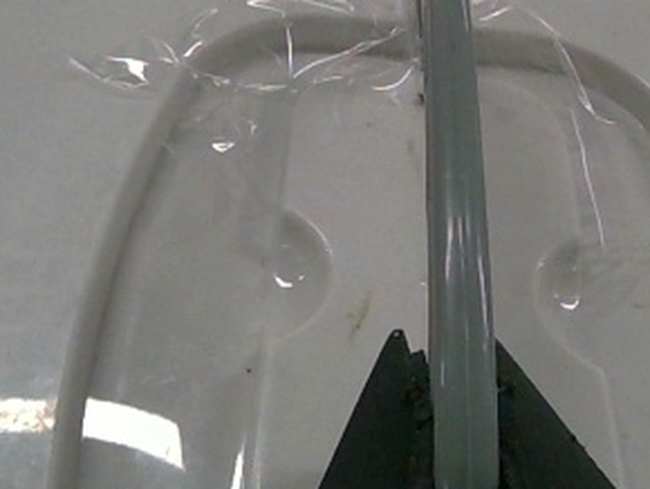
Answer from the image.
how about the spot at pixel (36, 247), is it farther than 70 mm from the camera
Answer yes or no.
yes
Ranking the spot at pixel (317, 312) and the spot at pixel (339, 485) by distance from the camera, which comes out farther? Use a full sentence.
Of the spot at pixel (317, 312) and the spot at pixel (339, 485), the one farther from the camera is the spot at pixel (317, 312).
Need depth of the spot at pixel (19, 238) from the camera. Report lengths in mm. Use a full sentence.
Relative to the camera, the spot at pixel (19, 238) sits at a depth of 141 mm.
Distance between the spot at pixel (41, 108) and the spot at pixel (339, 485) please
Report lengths in mm. Use a full sentence.
From the spot at pixel (41, 108) to the spot at pixel (339, 485) it is 107 mm.
I'd like to know the distance between the spot at pixel (19, 238) and the spot at pixel (36, 247). Report lengths in mm. Use a full sentence.
Taking depth into account, the spot at pixel (19, 238) and the spot at pixel (36, 247) are 3 mm apart.
Looking at this photo, what's the depth of the spot at pixel (57, 185) in mm? Use a full sentence.
The spot at pixel (57, 185) lies at roughly 149 mm from the camera.
What's the distance between the spot at pixel (317, 312) and the spot at pixel (57, 185) in mm? Use a full sentence.
The 3D distance between the spot at pixel (317, 312) and the spot at pixel (57, 185) comes to 48 mm.
Depth to the spot at pixel (41, 108), please. Report lengths in mm. Use a full sentence.
Relative to the camera, the spot at pixel (41, 108) sits at a depth of 159 mm.
